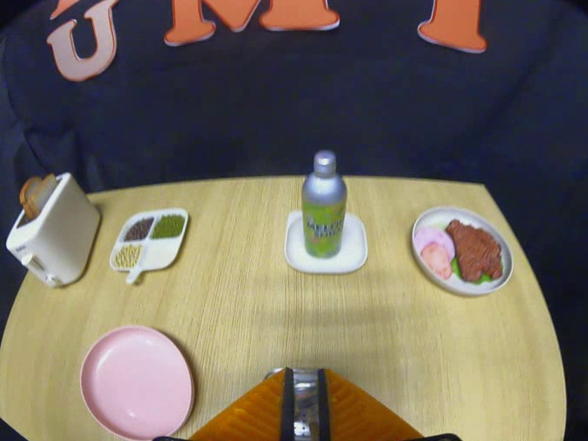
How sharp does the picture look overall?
Slightly soft and blurry
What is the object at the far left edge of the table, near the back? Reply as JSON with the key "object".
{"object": "white toaster with bread in it"}
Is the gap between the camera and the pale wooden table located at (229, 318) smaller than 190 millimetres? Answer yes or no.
No.
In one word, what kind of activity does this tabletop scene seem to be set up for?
Dining
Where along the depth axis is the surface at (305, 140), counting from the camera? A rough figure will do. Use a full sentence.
The distance from the camera to the surface at (305, 140) is 675 millimetres.
